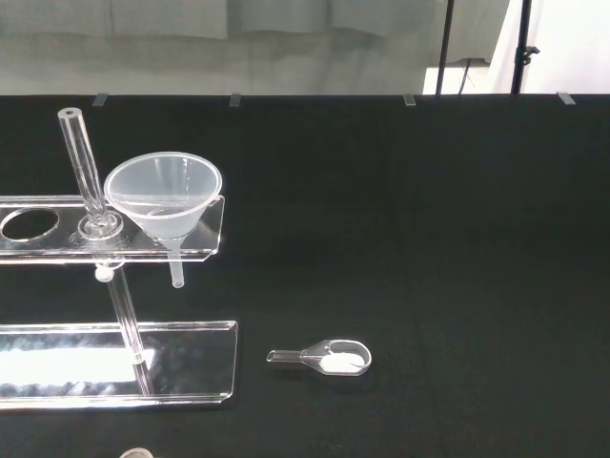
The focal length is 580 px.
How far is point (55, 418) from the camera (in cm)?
54.8
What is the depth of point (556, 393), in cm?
58.0
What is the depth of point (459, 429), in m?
0.547
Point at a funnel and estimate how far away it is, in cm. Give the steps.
Pixel: (163, 196)
Edges: (143, 231), (219, 172)
Size in the image = √((219 - 143)² + (231 - 172)²) = 96 px
Physical size ≈ 7.5 cm
Depth = focal length · physical size / size in the image = 580 · 7.5 / 96 = 45.3 cm
